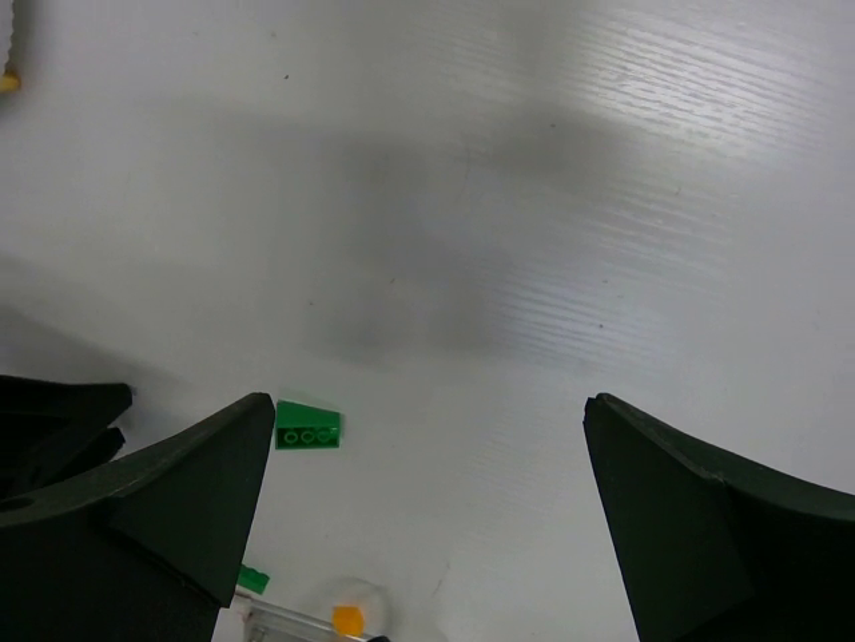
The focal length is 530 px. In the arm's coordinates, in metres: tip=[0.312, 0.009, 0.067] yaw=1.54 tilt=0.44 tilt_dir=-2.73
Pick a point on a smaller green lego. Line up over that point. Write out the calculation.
Smaller green lego: at (303, 427)
Spot straight below the gripper: (468, 289)
Gap right in the picture ≈ -0.080 m
Gap up in the picture ≈ -0.075 m
Picture right, in the arm's axes = (cos(yaw), sin(yaw)) = (cos(1.54), sin(1.54)) = (0.031, 1.000)
Picture up, in the arm's axes = (-sin(yaw), cos(yaw)) = (-1.000, 0.031)
Move = gap right * picture right + gap up * picture up = -0.080 * (0.031, 1.000) + (-0.075) * (-1.000, 0.031) = (0.073, -0.082) m
Goal = tip + move = (0.312, 0.009) + (0.073, -0.082) = (0.385, -0.073) m
Distance to move = sqrt(0.073^2 + (-0.082)^2) = 0.110 m
Lined up to begin with (within 0.02 m)? 0.110 >= 0.02, so no
